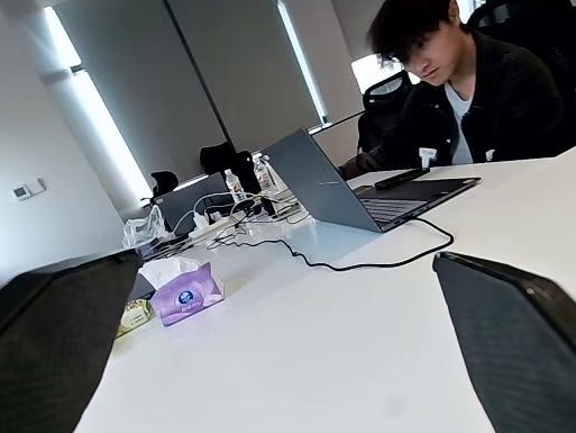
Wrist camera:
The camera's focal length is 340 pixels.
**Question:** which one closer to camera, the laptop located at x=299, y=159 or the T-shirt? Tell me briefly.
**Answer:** Should be the laptop.

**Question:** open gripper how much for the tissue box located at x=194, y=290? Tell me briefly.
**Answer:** That'd be about 3.1 inches.

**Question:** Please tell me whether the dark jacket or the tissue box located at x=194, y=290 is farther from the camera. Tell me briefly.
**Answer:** The dark jacket is deeper.

